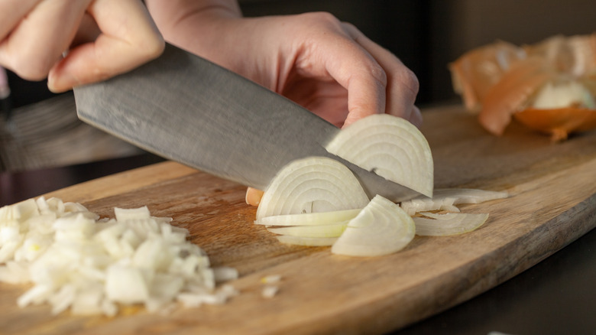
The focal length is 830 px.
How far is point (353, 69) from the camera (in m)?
0.41
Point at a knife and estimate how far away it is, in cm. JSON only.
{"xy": [215, 121], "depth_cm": 40.4}
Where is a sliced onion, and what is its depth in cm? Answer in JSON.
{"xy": [312, 189], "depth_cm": 40.0}
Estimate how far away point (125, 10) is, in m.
0.36
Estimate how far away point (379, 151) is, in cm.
40.0
